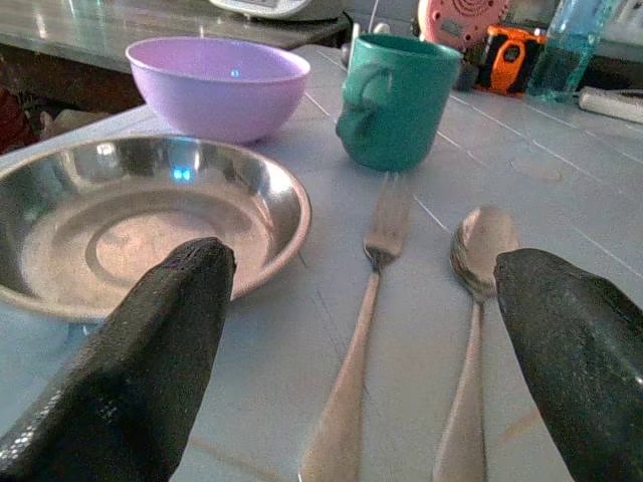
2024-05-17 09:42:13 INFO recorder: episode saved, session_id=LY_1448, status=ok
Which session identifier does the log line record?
The log line records the session identifier LY_1448.
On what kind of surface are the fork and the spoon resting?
They are resting on a pale grey surface marked with thin lines.
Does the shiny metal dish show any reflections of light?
Yes, bright reflections of light are visible on the metal dish.
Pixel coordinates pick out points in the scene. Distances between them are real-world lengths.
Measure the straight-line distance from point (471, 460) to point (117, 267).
Approximately 182 mm.
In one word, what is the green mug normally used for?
Drinking
